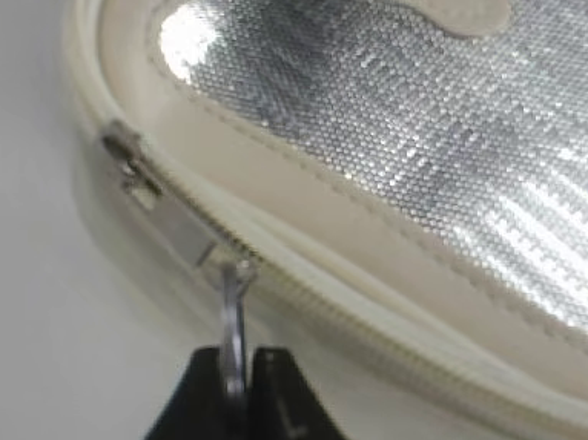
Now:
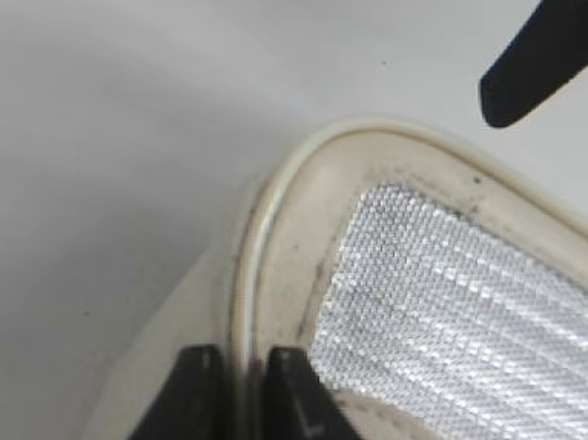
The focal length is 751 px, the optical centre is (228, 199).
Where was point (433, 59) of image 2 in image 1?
out of view
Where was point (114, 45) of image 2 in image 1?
out of view
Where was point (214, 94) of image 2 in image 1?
out of view
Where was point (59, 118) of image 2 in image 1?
out of view
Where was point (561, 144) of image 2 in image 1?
out of view
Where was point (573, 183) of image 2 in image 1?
out of view
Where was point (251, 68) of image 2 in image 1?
out of view
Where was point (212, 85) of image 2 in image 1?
out of view
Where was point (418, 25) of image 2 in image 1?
out of view
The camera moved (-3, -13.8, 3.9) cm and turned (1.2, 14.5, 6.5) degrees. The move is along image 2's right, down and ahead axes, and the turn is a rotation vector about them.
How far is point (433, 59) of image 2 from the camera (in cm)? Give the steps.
Match in image 1: out of view, so can't triangulate
Depth by eye ~ 30.6 cm
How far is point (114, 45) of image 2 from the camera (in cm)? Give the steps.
Match in image 1: out of view, so can't triangulate
Depth by eye ~ 26.9 cm
